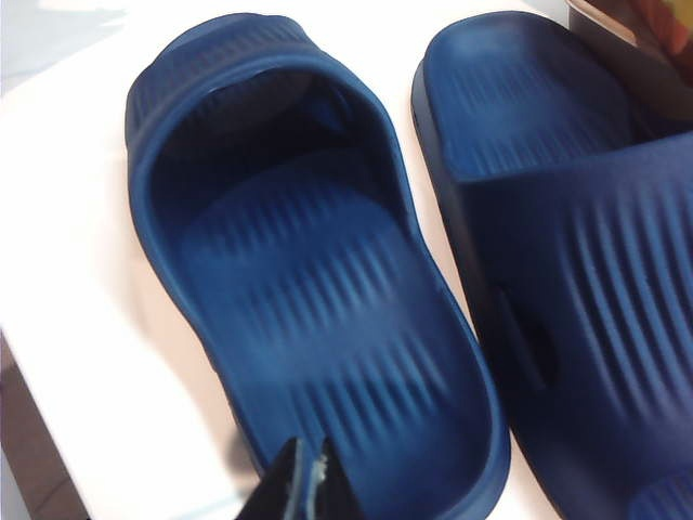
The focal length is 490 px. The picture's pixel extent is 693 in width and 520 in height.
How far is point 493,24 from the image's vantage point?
25.2cm

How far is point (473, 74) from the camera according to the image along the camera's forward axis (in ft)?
0.782

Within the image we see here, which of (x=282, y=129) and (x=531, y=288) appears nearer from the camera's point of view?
(x=531, y=288)

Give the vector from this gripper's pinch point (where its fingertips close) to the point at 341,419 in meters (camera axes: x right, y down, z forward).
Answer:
(0.005, 0.017, 0.070)

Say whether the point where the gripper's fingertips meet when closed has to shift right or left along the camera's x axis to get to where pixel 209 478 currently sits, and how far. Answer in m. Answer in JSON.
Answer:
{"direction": "left", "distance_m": 0.043}

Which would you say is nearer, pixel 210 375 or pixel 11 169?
pixel 210 375

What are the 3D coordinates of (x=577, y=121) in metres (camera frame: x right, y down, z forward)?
(0.099, -0.060, 0.218)

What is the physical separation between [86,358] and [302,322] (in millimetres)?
95

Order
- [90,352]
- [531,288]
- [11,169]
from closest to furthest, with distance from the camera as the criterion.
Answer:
[531,288]
[90,352]
[11,169]

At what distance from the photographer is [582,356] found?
14.5cm

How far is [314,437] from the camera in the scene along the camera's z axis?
0.532 feet

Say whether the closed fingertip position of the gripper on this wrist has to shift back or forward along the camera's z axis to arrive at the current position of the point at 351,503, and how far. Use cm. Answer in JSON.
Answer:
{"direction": "back", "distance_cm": 1.8}

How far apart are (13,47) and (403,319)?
325 mm

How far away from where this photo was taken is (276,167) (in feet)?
0.750

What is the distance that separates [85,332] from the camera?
21.0 cm

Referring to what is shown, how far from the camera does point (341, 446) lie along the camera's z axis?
16.1cm

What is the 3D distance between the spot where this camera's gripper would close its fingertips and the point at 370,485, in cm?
7.0

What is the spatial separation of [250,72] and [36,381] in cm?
15.1

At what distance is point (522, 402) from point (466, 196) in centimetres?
7.5

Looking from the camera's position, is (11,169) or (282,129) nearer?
(282,129)

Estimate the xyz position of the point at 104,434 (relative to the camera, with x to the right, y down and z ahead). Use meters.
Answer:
(-0.094, 0.067, 0.188)

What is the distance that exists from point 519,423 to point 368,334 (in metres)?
0.059

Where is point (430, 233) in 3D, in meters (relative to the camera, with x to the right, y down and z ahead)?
(0.035, -0.011, 0.223)

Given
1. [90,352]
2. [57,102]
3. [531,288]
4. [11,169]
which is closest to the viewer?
[531,288]

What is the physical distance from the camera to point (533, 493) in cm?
16.7

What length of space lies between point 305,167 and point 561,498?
0.162 m

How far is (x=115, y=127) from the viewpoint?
27.4 cm
